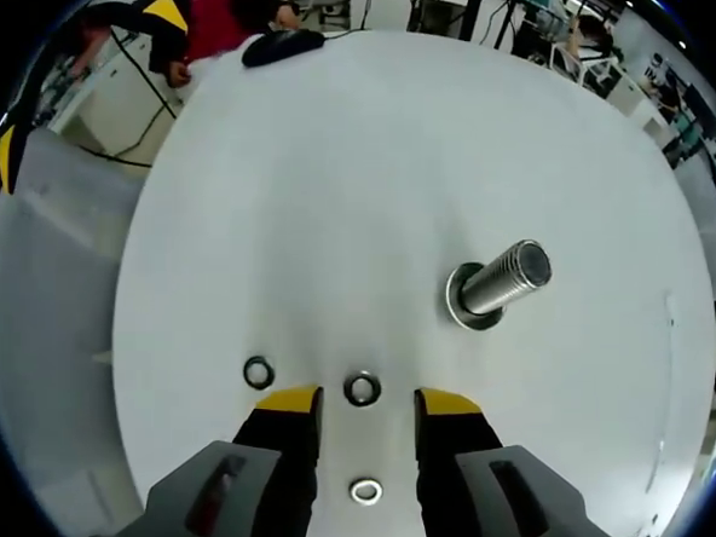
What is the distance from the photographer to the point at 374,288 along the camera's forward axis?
0.458ft

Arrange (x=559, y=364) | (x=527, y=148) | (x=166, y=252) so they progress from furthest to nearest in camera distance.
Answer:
1. (x=527, y=148)
2. (x=166, y=252)
3. (x=559, y=364)

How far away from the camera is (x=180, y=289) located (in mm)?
140

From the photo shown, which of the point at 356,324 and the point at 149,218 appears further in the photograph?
the point at 149,218

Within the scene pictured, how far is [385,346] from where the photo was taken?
0.425 ft

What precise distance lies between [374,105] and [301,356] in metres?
0.204

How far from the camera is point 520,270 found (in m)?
0.075

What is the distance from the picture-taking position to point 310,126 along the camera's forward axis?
183 millimetres

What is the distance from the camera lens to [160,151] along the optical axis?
187mm

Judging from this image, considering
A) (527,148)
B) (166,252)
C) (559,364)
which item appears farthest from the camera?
(527,148)

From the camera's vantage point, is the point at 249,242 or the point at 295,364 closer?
the point at 295,364

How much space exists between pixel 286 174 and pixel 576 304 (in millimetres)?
228

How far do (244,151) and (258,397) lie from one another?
0.177 metres

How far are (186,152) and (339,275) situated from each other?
0.190 metres

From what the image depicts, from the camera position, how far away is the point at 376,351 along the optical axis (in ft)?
0.422

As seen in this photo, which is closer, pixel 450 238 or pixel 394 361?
pixel 394 361

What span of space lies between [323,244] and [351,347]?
0.198 feet

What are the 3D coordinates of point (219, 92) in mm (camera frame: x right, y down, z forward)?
(-160, -208, 215)

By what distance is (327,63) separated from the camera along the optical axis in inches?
8.82

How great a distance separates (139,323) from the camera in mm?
131

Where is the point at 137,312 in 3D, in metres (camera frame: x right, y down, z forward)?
(-0.161, 0.030, 0.134)

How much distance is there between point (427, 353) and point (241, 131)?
0.736 ft

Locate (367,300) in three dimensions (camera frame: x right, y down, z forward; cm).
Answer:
(0.5, 1.7, 13.7)
